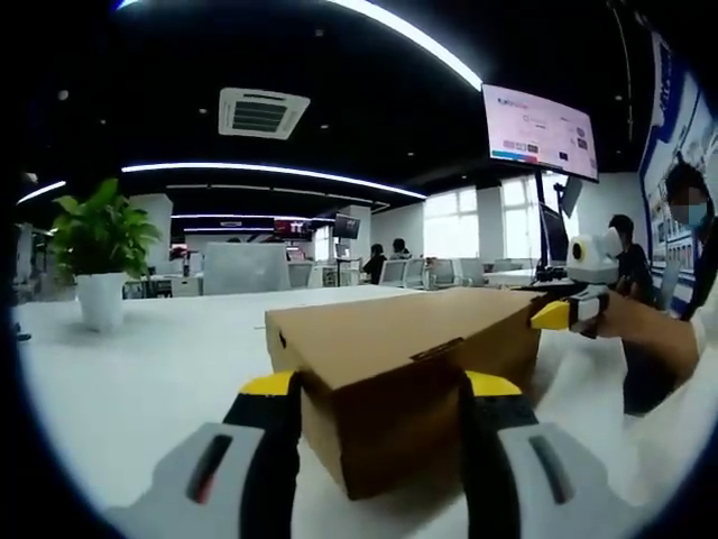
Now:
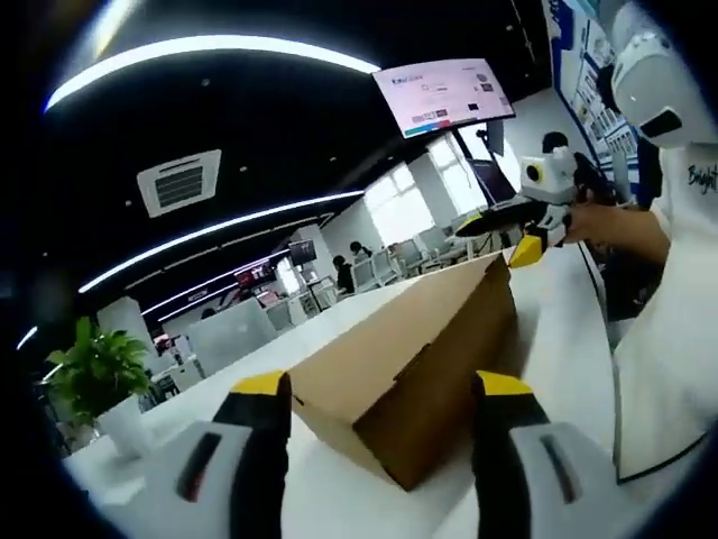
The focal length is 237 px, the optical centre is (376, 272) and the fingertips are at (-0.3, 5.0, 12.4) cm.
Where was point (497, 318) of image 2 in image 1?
[520, 355]
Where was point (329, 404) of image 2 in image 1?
[314, 355]
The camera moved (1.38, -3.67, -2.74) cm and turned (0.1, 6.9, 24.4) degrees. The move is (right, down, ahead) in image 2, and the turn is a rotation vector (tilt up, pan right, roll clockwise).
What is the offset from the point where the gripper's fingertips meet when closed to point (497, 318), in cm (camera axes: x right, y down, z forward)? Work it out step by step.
Same point in image 1: (520, 355)
Lens distortion: too large to triangulate
Estimated depth ≈ 26.0 cm
Right of the camera ≈ 14.8 cm
Down from the camera ≈ 5.6 cm
Offset = (right, down, depth) - fingertips = (14.8, 5.6, 26.0) - (-0.3, 5.0, 12.4) = (15.1, 0.6, 13.6) cm
Would the fingertips close on that exact spot? no
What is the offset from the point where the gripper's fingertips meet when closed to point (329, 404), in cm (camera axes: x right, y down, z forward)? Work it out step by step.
Same point in image 1: (314, 355)
Lens distortion: too large to triangulate
Estimated depth ≈ 14.1 cm
Right of the camera ≈ -3.2 cm
Down from the camera ≈ 9.0 cm
Offset = (right, down, depth) - fingertips = (-3.2, 9.0, 14.1) - (-0.3, 5.0, 12.4) = (-2.9, 4.0, 1.7) cm
Would the fingertips close on that exact spot? no
